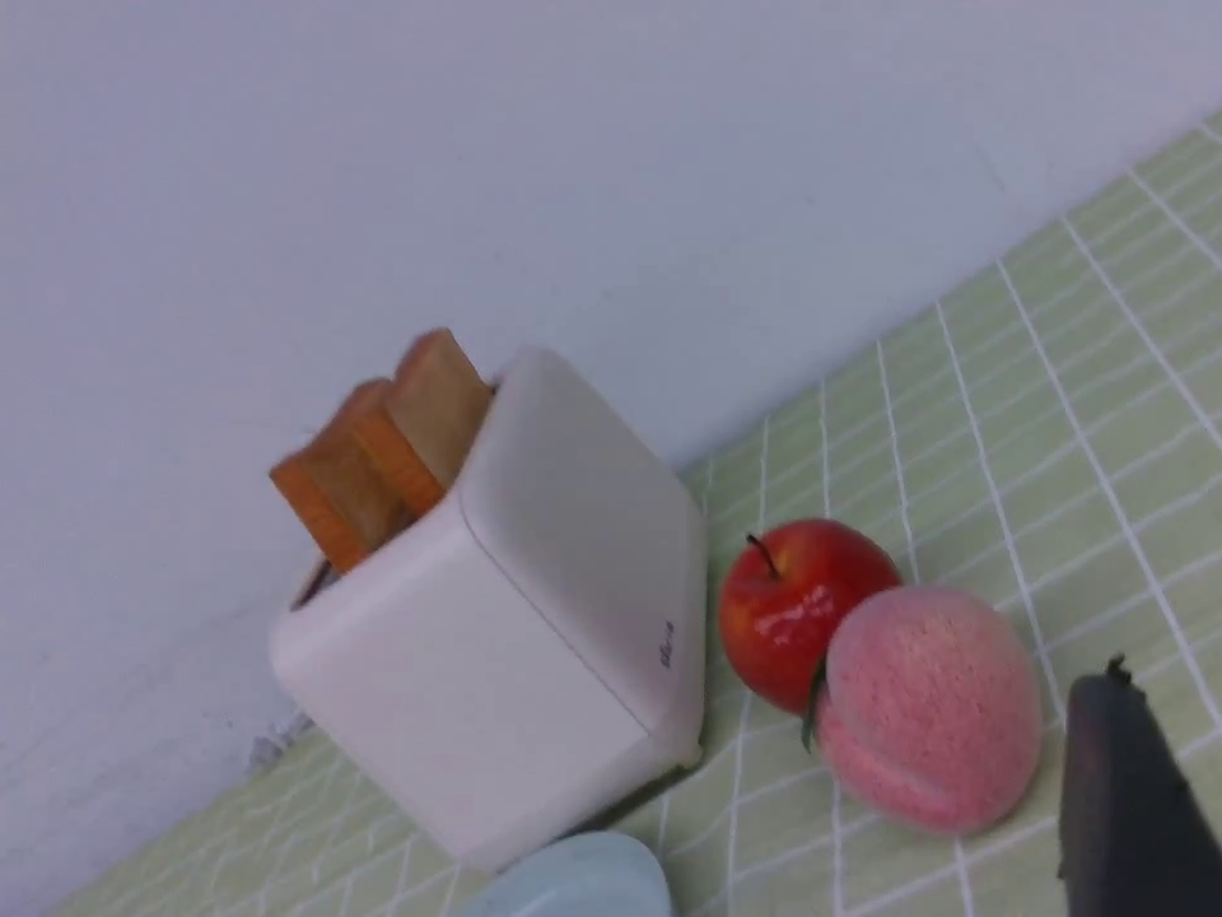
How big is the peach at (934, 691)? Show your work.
Actual size ≈ 7.7 cm
Edges: (911, 825), (953, 591)
Apparent size = √((953 − 911)² + (825 − 591)²) = 238 px
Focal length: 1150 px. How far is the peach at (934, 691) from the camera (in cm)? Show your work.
Depth = focal length × actual size / apparent size = 1150 × 7.7 / 238 = 37.2 cm
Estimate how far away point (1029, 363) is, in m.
0.632
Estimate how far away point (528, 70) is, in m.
0.728
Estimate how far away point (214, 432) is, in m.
0.857
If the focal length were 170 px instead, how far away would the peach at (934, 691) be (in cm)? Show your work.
Depth = focal length × actual size / apparent size = 170 × 7.7 / 238 = 5.5 cm
